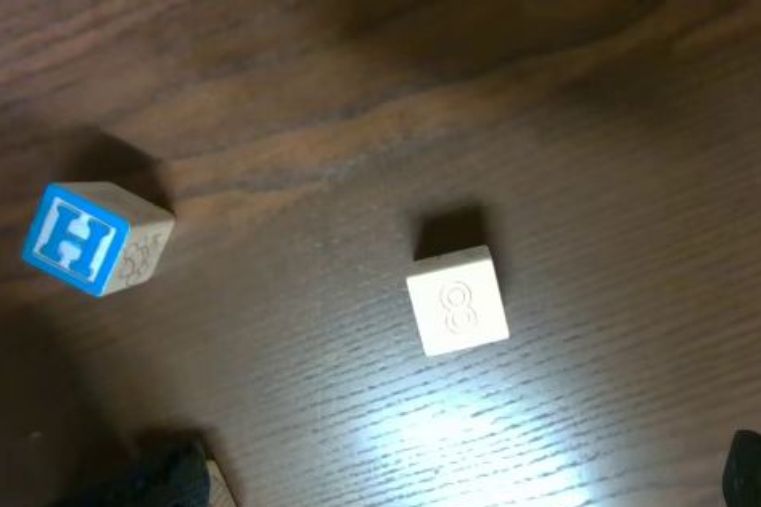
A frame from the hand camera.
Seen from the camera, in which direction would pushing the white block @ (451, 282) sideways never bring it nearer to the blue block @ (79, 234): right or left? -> right
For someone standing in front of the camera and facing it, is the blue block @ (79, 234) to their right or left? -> right
